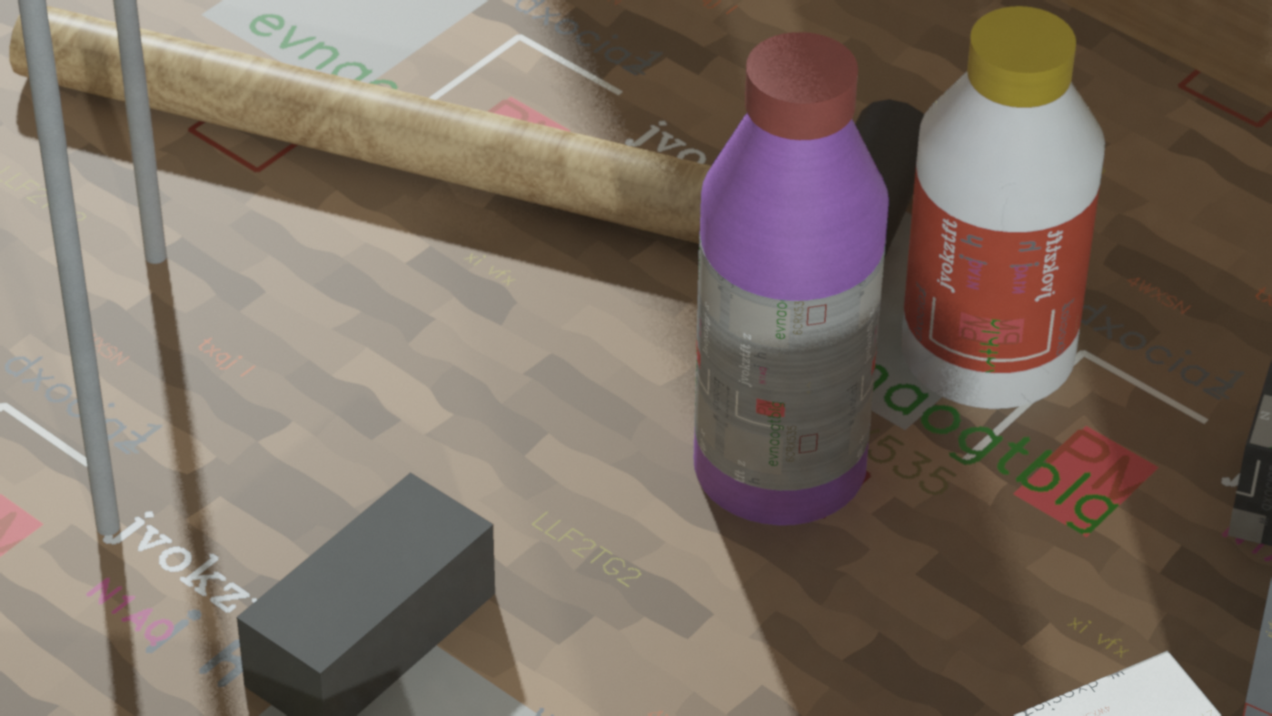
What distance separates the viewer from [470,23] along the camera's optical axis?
1175 mm

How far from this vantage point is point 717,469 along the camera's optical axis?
100.6 centimetres

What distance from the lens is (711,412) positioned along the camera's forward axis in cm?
99.2

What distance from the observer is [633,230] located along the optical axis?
110.1 centimetres

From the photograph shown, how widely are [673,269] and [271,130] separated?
142mm

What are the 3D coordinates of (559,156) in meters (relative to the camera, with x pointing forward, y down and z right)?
(1.089, -0.064, -0.024)

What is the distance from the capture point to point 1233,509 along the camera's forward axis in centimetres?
99.9

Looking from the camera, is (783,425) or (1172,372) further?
(1172,372)

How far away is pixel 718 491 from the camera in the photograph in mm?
1011

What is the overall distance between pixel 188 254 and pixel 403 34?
0.419 feet

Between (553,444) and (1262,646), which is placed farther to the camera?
(553,444)

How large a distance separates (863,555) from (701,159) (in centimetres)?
18.0

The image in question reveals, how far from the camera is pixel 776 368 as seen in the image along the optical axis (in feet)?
3.164

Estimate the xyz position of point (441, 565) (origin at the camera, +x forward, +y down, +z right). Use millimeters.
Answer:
(957, 58, -54)

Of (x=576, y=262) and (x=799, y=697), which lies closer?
(x=799, y=697)

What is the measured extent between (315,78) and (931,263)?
0.223 metres

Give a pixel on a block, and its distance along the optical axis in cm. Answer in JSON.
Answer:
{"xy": [368, 603], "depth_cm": 94.7}

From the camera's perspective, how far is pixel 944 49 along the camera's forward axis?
116.7cm
